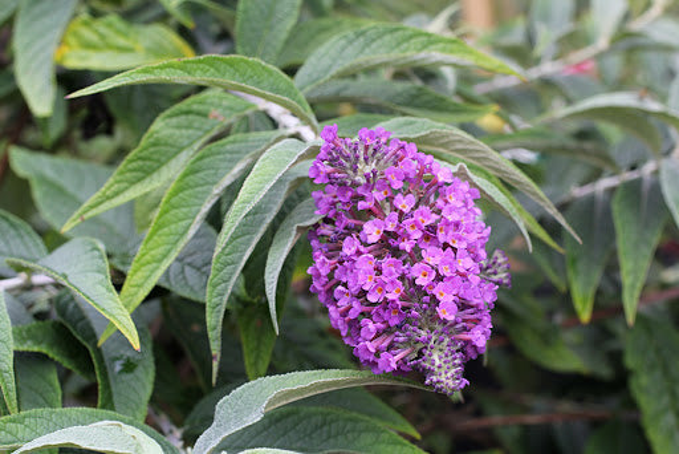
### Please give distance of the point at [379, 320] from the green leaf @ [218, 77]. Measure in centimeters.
10.6

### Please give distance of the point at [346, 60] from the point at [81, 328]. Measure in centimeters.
15.4

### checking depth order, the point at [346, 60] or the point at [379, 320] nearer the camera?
point at [379, 320]

